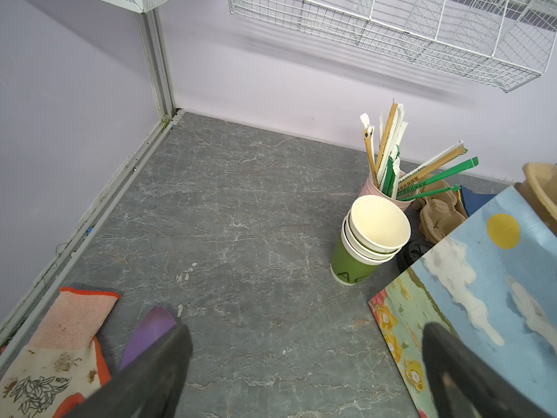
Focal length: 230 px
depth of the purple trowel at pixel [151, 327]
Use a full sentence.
Judging by eye, the purple trowel at pixel [151, 327] is 0.330 metres from the camera.
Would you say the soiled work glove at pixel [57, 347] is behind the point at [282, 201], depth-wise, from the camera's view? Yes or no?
no
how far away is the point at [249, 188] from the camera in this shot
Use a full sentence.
From the viewpoint of this photo, the point at [249, 188] is 0.523 metres away.
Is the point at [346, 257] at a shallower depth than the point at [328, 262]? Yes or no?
yes
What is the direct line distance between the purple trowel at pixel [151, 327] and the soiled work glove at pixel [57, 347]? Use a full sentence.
The distance of the purple trowel at pixel [151, 327] from the soiled work glove at pixel [57, 347] is about 0.097 metres.
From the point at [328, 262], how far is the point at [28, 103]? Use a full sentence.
The straight-line distance between the point at [328, 262] and the point at [28, 103] is 0.502 metres.
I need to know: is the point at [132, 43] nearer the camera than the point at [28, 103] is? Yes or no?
no
